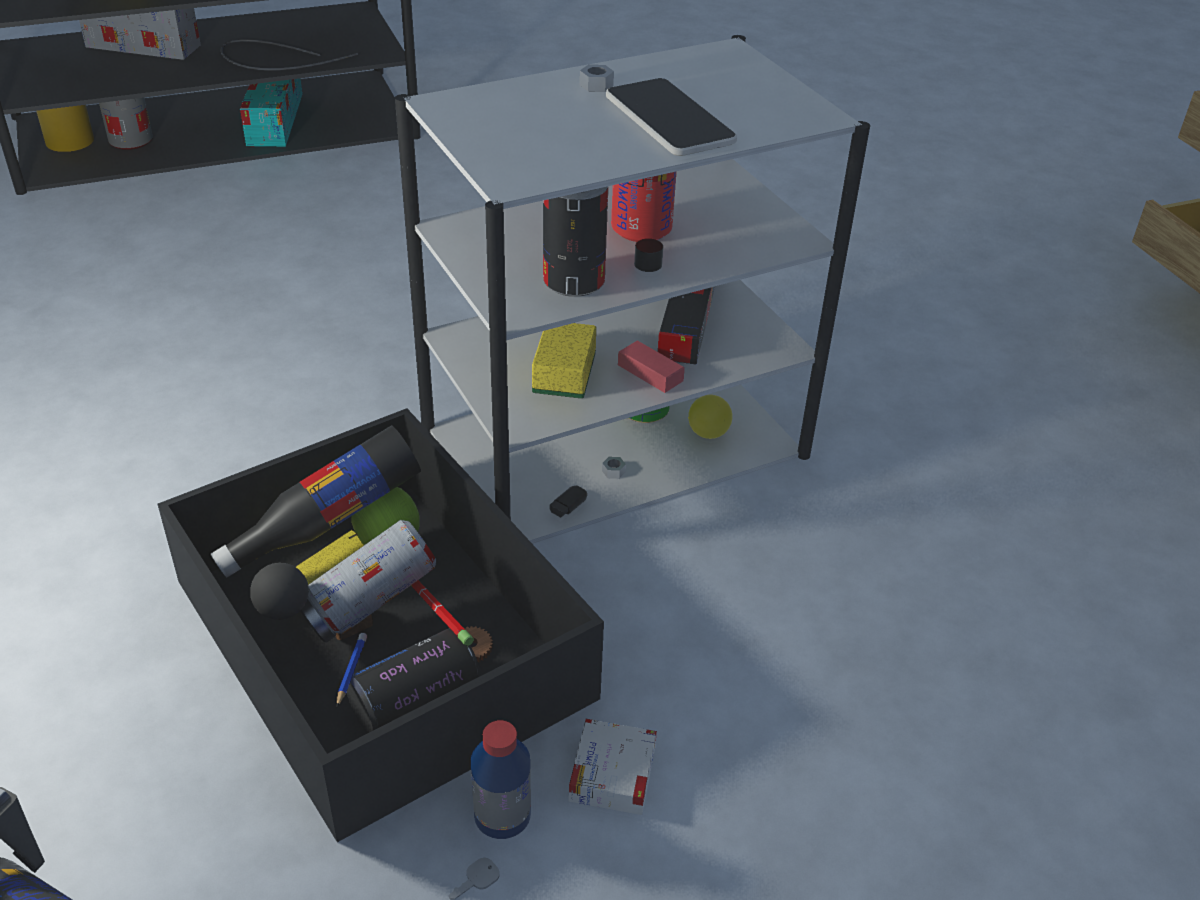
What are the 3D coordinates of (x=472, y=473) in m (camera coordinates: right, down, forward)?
(-0.158, 0.029, 1.555)

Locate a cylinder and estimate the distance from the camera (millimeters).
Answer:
(648,255), 1349 millimeters

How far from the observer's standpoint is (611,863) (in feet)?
3.802

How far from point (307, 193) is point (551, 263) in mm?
929

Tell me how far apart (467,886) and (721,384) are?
2.068ft

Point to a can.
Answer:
[575, 242]

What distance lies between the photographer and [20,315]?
179.6 centimetres

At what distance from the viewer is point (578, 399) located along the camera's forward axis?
4.697 feet

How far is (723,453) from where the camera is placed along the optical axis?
5.245ft

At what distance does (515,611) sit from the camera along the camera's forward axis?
1.388m

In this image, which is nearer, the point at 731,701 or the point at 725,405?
the point at 731,701

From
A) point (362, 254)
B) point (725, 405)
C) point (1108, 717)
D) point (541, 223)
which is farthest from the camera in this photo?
point (362, 254)

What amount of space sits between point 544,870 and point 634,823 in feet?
0.322

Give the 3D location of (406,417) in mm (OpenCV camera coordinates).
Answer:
(-225, -38, 1458)

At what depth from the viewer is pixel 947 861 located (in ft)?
3.840

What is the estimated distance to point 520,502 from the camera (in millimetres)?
1518

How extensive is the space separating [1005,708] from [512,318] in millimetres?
654

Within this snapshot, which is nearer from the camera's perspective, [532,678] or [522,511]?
[532,678]

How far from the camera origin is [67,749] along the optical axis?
1236 mm
